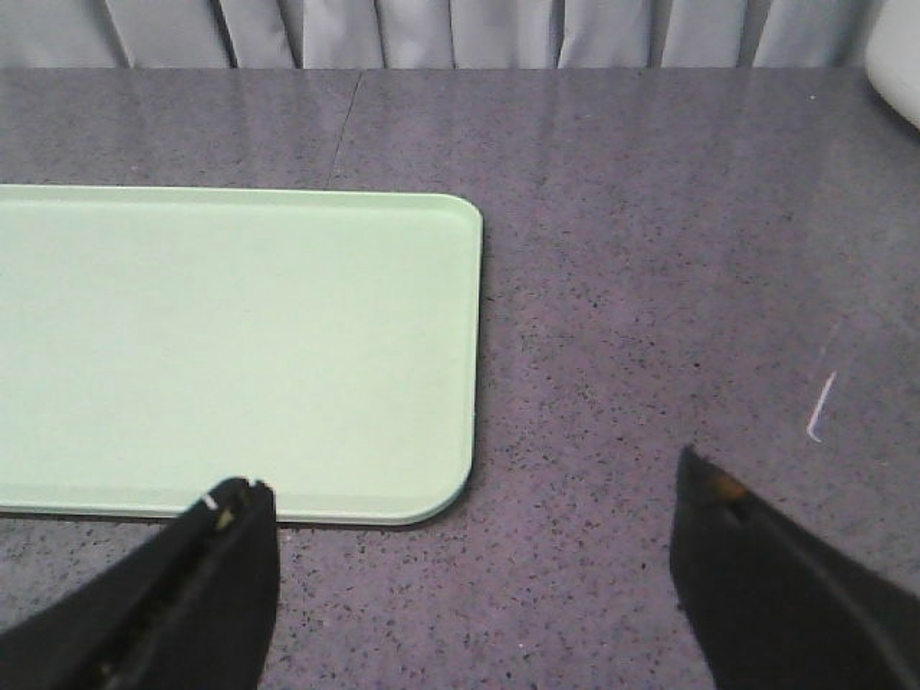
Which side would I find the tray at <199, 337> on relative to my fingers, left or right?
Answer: Looks like left.
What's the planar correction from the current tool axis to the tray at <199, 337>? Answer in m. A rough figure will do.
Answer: It's 0.15 m left and 0.08 m down in the gripper's frame.
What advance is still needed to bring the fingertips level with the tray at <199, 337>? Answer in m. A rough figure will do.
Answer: About 0.28 m, forward only.
